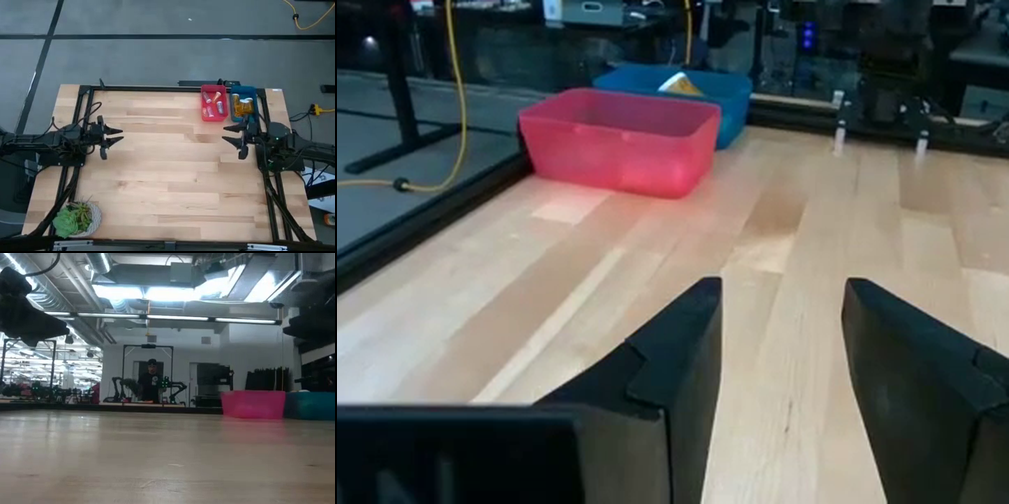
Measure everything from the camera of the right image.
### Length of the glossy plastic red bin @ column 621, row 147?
0.198 m

